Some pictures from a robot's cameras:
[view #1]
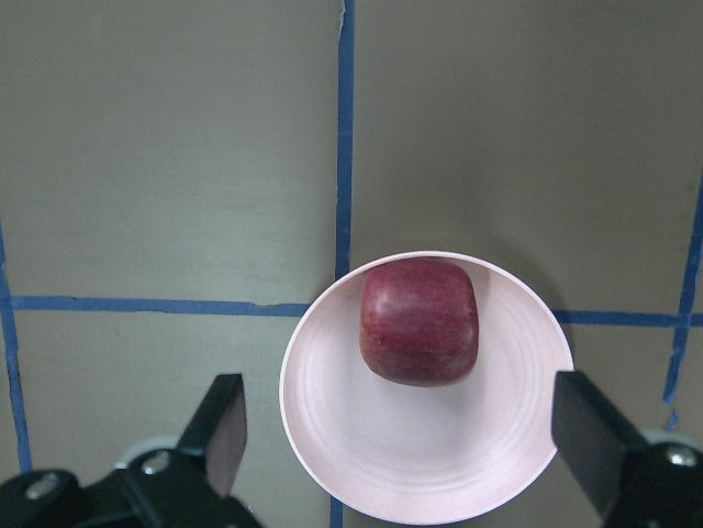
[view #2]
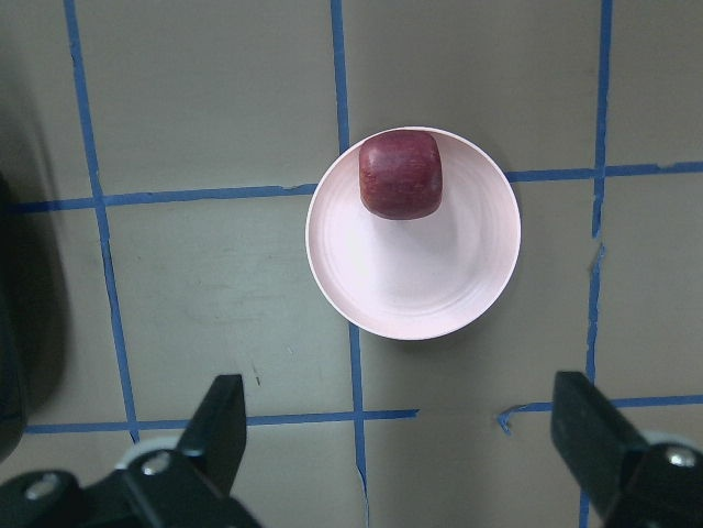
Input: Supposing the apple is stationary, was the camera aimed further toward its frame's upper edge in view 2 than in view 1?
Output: No
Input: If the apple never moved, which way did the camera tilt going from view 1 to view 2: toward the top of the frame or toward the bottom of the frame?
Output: Toward the bottom of the frame
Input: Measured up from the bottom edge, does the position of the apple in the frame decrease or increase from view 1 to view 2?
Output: Increase
